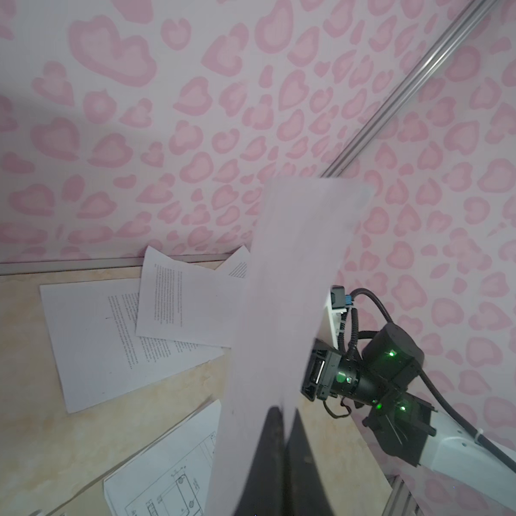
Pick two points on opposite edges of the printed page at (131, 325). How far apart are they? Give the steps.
Physical span ≈ 20.7 cm
Edge pixels: (121, 279), (145, 385)
Apparent span = √((145 − 121)² + (385 − 279)²) = 109 px
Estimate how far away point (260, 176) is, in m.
0.70
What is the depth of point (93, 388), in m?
0.45
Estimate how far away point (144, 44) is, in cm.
38.2
